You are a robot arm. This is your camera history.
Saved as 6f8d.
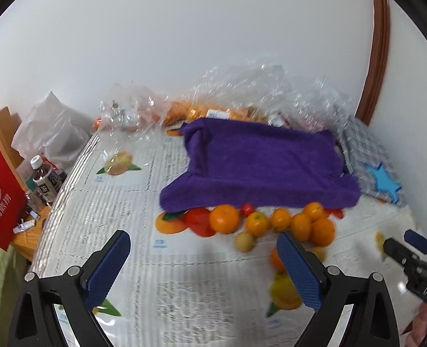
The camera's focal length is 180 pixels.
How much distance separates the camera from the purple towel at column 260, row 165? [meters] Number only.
0.35
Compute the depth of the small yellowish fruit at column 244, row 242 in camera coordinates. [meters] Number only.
0.21
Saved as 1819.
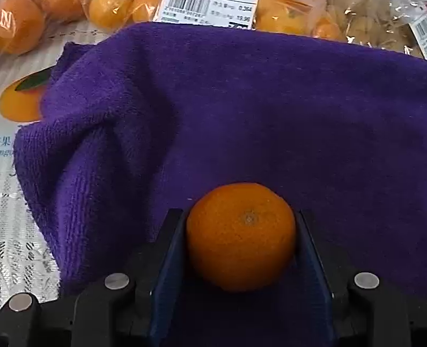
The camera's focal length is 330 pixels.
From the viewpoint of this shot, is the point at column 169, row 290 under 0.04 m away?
no
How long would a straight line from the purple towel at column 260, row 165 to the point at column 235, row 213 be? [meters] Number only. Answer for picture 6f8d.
0.15
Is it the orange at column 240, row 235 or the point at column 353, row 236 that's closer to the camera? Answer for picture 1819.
orange at column 240, row 235
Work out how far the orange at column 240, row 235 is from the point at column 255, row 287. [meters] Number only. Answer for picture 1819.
0.02
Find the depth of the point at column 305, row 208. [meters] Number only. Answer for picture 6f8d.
0.25
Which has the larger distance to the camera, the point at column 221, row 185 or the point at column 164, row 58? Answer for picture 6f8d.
point at column 164, row 58
